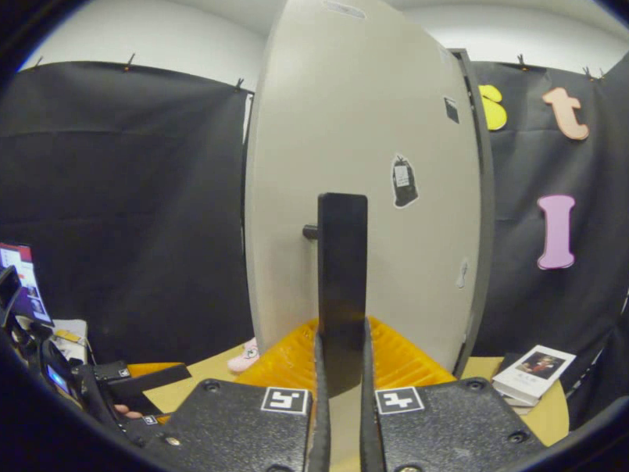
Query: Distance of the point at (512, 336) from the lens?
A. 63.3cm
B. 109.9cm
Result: A
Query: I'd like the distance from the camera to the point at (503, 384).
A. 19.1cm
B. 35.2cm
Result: B
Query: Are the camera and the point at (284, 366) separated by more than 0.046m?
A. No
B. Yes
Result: B
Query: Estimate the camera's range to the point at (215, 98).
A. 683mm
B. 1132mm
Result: A
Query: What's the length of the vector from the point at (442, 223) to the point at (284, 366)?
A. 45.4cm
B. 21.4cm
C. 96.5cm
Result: B
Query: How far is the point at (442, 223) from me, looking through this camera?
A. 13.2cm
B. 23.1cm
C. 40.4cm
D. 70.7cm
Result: B
